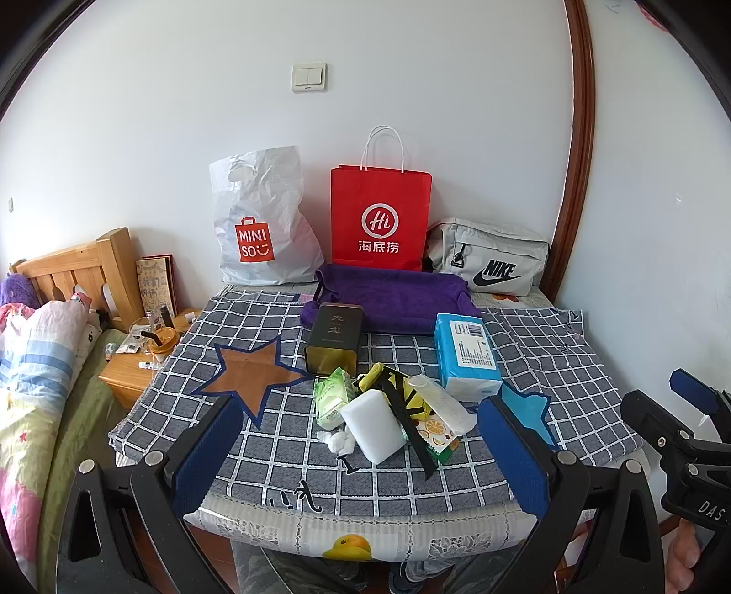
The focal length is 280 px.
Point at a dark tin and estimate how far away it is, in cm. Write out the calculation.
Position in the image: (334, 337)
Endpoints: (308, 337), (359, 343)
Size in pixels = √((359 - 308)² + (343 - 337)²) = 51 px
Physical size ≈ 7.8 cm
Distance = focal length × physical size / size in pixels = 280 × 7.8 / 51 = 42.8 cm
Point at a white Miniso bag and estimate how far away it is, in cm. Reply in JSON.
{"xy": [260, 229], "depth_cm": 54.2}
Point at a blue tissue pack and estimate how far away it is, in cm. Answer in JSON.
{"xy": [467, 352], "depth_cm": 41.4}
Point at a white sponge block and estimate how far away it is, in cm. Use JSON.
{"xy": [374, 426], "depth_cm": 30.7}
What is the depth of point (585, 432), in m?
0.329
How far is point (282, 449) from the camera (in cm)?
32.3
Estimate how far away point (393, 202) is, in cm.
59.8
